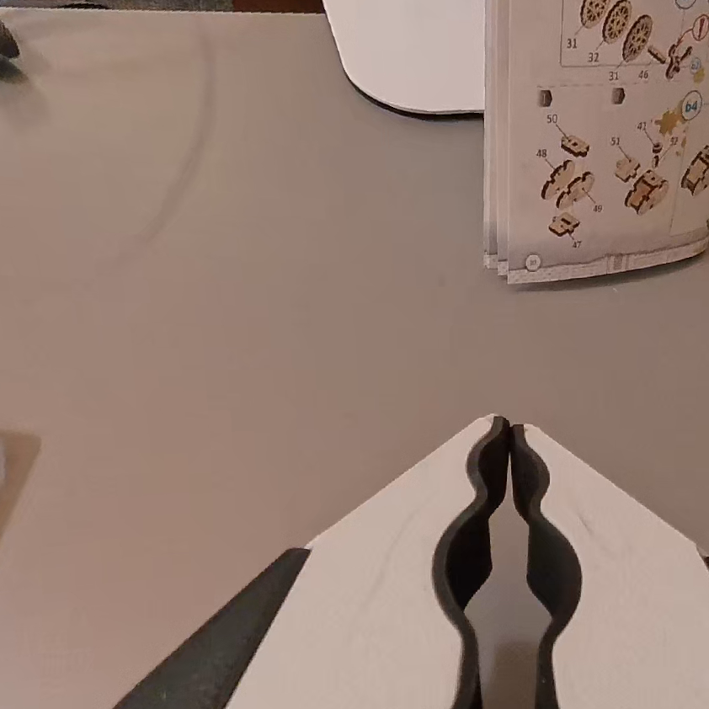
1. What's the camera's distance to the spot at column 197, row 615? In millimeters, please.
The spot at column 197, row 615 appears at a camera distance of 165 mm.
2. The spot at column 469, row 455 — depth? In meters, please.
The z-distance from the camera to the spot at column 469, row 455 is 0.115 m.
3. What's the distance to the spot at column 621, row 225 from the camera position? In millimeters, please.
The estimated depth of the spot at column 621, row 225 from the camera is 218 mm.
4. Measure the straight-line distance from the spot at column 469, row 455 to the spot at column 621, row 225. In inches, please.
The distance separating the spot at column 469, row 455 and the spot at column 621, row 225 is roughly 5.4 in.
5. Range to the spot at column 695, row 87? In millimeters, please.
Relative to the camera, the spot at column 695, row 87 sits at a depth of 202 mm.
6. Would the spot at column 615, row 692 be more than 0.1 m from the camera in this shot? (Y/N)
N
